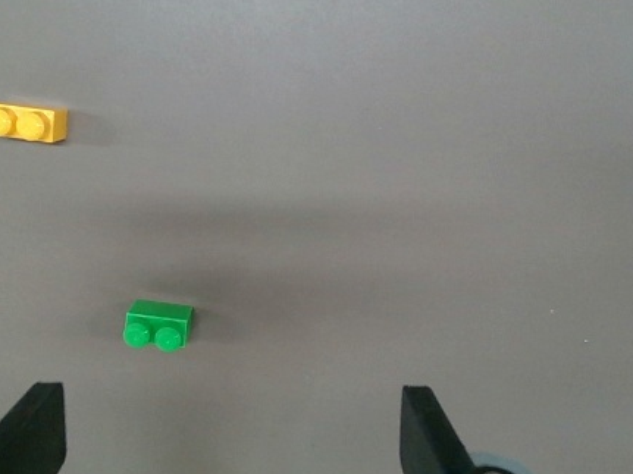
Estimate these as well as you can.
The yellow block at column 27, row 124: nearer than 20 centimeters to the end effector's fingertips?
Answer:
No
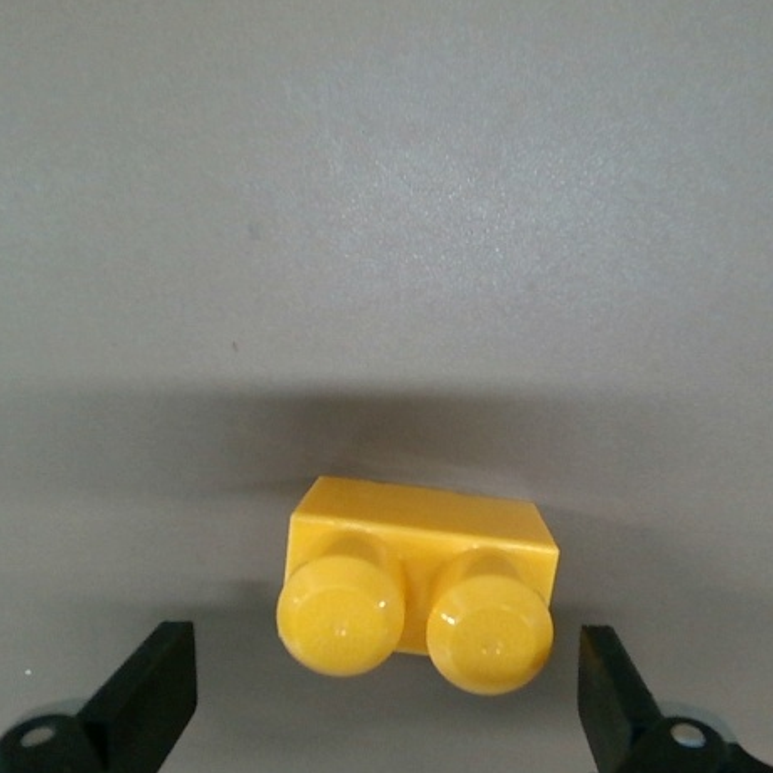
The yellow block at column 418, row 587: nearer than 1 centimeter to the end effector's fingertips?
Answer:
No
